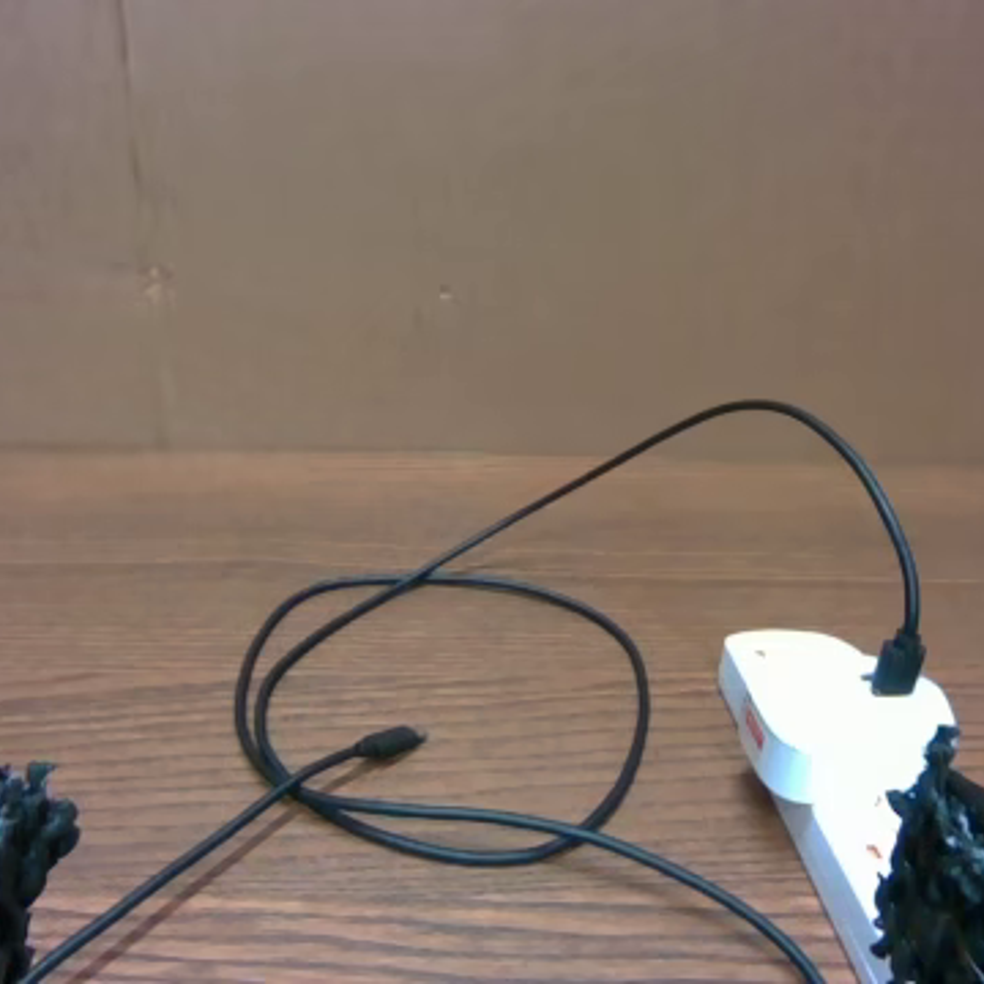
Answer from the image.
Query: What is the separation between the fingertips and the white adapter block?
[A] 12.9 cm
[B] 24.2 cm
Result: B
